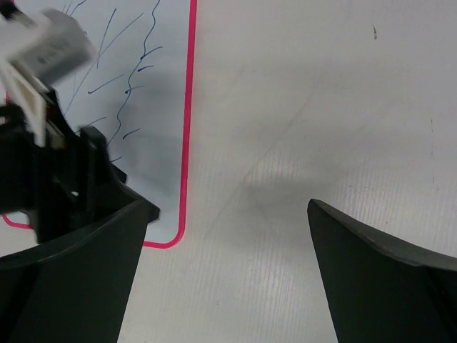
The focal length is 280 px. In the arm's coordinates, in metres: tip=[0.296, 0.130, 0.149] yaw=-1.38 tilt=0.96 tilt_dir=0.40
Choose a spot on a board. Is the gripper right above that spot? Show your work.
Board: at (132, 93)
Going straight down, the gripper lands at: (267, 199)
Offset right in the picture ≈ -0.159 m
Offset up in the picture ≈ 0.125 m
Picture right, in the arm's axes = (cos(yaw), sin(yaw)) = (cos(-1.38), sin(-1.38)) = (0.190, -0.982)
Picture up, in the arm's axes = (-sin(yaw), cos(yaw)) = (0.982, 0.190)
Move = offset right × picture right + offset up × picture up = -0.159 × (0.190, -0.982) + 0.125 × (0.982, 0.190) = (0.093, 0.180) m
Goal = tip + move = (0.296, 0.130) + (0.093, 0.180) = (0.389, 0.310) m
Length of the move = √(0.093² + 0.180²) = 0.203 m
Lined up (within 0.02 m)? 0.203 ≥ 0.02, so no
